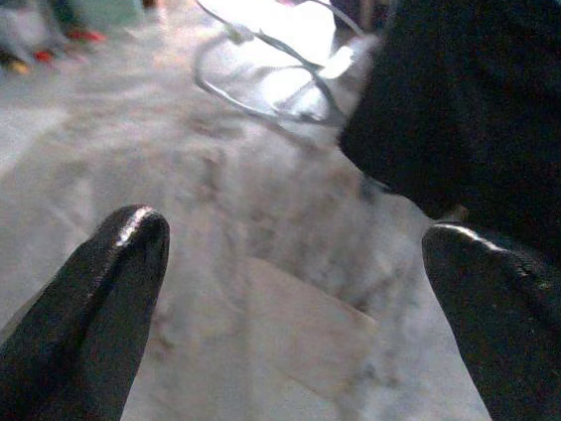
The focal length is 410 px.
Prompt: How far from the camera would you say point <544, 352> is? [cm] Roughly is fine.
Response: 6 cm

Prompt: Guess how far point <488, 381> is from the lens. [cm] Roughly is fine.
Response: 8 cm

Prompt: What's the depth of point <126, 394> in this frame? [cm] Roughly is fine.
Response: 8 cm

